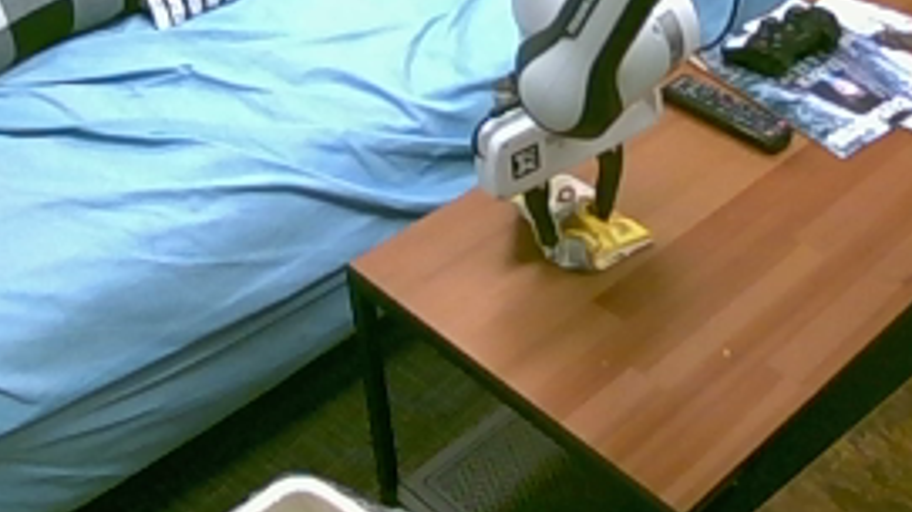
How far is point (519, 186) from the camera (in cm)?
125.5
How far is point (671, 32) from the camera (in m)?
1.118
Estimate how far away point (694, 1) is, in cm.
114.4
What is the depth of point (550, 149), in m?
1.257
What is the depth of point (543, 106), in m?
1.083
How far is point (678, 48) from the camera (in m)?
1.127
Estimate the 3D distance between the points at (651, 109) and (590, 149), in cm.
7.5
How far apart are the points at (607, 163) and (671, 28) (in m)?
0.250
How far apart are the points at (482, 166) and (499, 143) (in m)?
0.036
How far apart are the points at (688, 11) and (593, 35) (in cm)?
13.1
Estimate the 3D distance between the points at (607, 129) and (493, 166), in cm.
18.0
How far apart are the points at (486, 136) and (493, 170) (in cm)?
3.2
